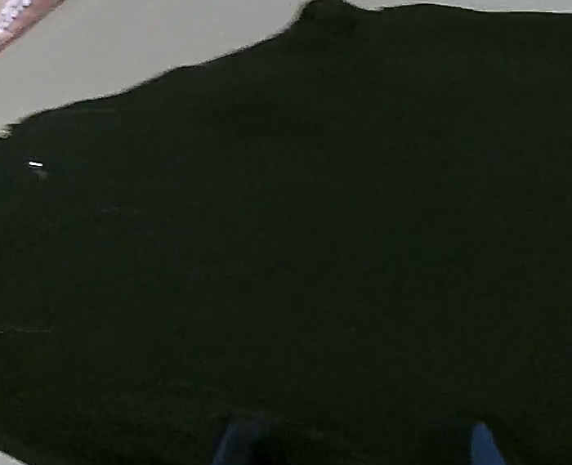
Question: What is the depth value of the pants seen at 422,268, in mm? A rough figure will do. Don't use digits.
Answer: one hundred forty-four millimetres

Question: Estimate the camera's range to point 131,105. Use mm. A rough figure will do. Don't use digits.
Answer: two hundred forty-four millimetres

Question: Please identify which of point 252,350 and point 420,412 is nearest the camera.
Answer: point 420,412

